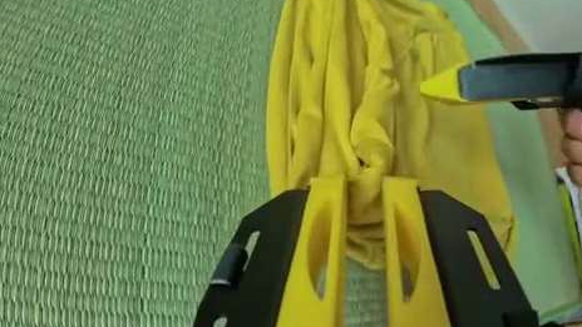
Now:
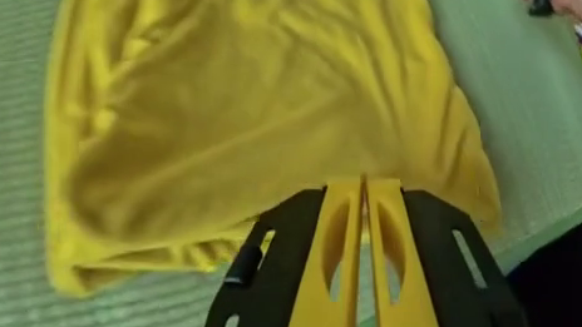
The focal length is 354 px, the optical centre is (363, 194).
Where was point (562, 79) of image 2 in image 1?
[546, 207]
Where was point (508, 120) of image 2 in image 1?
[518, 230]
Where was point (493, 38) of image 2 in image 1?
[512, 164]
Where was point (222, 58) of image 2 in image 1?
[395, 125]
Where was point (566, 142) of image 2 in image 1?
[547, 256]
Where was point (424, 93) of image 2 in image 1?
[485, 194]
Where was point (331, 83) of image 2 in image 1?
[445, 169]
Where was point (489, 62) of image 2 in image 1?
[510, 182]
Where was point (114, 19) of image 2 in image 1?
[330, 56]
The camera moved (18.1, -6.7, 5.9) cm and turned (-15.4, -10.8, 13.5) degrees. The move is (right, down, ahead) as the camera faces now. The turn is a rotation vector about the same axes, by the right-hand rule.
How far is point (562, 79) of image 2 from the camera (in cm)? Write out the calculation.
Match in image 1: (546, 207)
Lens distortion: too large to triangulate
Estimated depth ~ 66.7 cm
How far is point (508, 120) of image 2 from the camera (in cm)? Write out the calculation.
Match in image 1: (518, 230)
Lens distortion: too large to triangulate
Estimated depth ~ 49.7 cm
